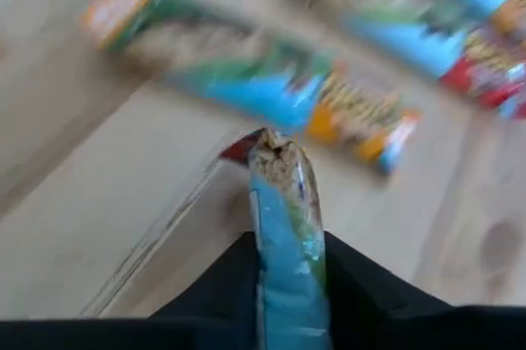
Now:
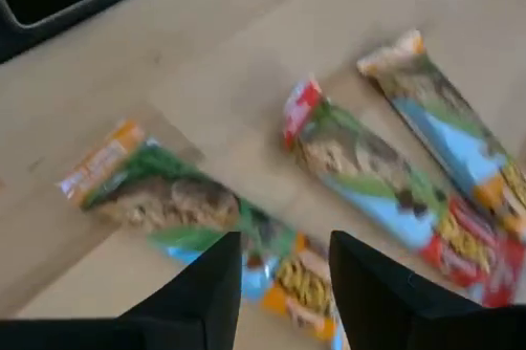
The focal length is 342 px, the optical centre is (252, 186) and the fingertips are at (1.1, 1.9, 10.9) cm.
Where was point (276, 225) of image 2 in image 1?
[310, 52]
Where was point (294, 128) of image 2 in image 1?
out of view
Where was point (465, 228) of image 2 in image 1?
[492, 47]
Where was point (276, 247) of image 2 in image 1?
[315, 70]
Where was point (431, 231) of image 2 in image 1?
[458, 52]
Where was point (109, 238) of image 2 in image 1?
[139, 89]
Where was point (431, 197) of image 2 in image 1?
[455, 18]
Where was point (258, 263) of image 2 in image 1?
[300, 85]
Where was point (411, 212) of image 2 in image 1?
[435, 35]
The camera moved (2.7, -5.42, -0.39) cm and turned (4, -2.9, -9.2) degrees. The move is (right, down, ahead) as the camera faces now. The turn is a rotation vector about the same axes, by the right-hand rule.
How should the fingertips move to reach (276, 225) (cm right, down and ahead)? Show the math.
Match in image 1: (310, 52)
Lens distortion: small
Corrected for the turn = (310, 52) rotated by (-4, 2.9, 9.2) degrees = (345, 90)
Disparity in y = 90 - 225 = -135 px
Pixels from centre = 90 - 186 = -96 px
Depth = (focal length * move down - pixels from centre * move ahead) / disparity = (342 * (-5.42) - (-96) * (-0.39)) / (-135) = (-1853.64 - 37.44) / (-135) = -1891.08 / (-135) = 14.0 cm
Right of the camera = (x - centre x) * depth / focal length = (276 - 252) * 14.0 / 342 = 1.0 cm
Down from the camera = (y - centre y) * depth / focal length = (225 - 186) * 14.0 / 342 = 1.6 cm
From the fingertips = (right, down, depth) - fingertips = (1.0, 1.6, 14.0) - (1.1, 1.9, 10.9) = (-0.1, -0.3, 3.1) cm
Would the fingertips close on that exact spot? no
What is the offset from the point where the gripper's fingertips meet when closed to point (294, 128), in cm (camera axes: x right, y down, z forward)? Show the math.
Match in image 1: out of view, so can't triangulate
Depth: about 15.5 cm
Right of the camera = (x - centre x) * depth / focal length = (294 - 252) * 15.5 / 342 = 1.9 cm
Down from the camera = (y - centre y) * depth / focal length = (128 - 186) * 15.5 / 342 = -2.6 cm
From the fingertips = (right, down, depth) - fingertips = (1.9, -2.6, 15.5) - (1.1, 1.9, 10.9) = (0.8, -4.5, 4.6) cm
Would the fingertips close on that exact spot? no
